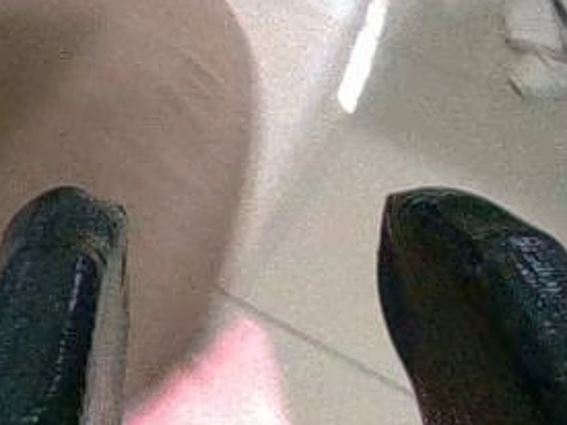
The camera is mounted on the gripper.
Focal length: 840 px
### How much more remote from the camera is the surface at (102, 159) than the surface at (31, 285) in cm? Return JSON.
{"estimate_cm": 42.2}

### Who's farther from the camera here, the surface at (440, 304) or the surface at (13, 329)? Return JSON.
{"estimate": "surface at (440, 304)"}

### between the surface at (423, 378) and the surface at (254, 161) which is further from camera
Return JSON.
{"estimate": "surface at (254, 161)"}

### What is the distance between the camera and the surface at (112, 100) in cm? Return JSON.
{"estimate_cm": 52.3}

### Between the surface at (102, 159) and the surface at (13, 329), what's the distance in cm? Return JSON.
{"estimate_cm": 43.6}

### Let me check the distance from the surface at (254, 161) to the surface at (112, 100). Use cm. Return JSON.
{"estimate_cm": 11.8}

